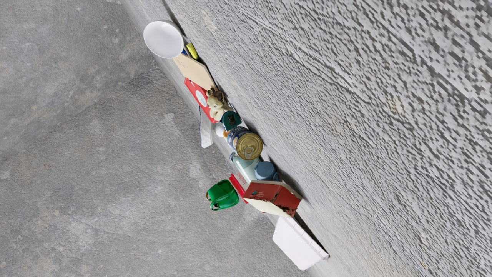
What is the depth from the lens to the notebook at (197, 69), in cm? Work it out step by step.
Edge pixels: (173, 60), (216, 87)
True span across the view ~ 16.0 cm
Apparent span = sqrt((216 - 173)**2 + (87 - 60)**2) = 51 px
Focal length ~ 350 px
Distance = focal length * true span / apparent span = 350 * 16.0 / 51 = 109.8 cm
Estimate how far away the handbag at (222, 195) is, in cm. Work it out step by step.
Edge pixels: (210, 207), (238, 195)
True span across the view ~ 12.1 cm
Apparent span = sqrt((238 - 210)**2 + (207 - 195)**2) = 30 px
Distance = focal length * true span / apparent span = 350 * 12.1 / 30 = 141.2 cm
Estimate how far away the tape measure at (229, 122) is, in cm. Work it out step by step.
Edge pixels: (222, 125), (239, 115)
True span across the view ~ 5.6 cm
Apparent span = sqrt((239 - 222)**2 + (125 - 115)**2) = 20 px
Distance = focal length * true span / apparent span = 350 * 5.6 / 20 = 98.0 cm
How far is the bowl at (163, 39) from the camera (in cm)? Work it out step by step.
Edge pixels: (143, 39), (183, 39)
True span across the view ~ 11.5 cm
Apparent span = 183 - 143 = 40 px
Distance = focal length * true span / apparent span = 350 * 11.5 / 40 = 100.6 cm
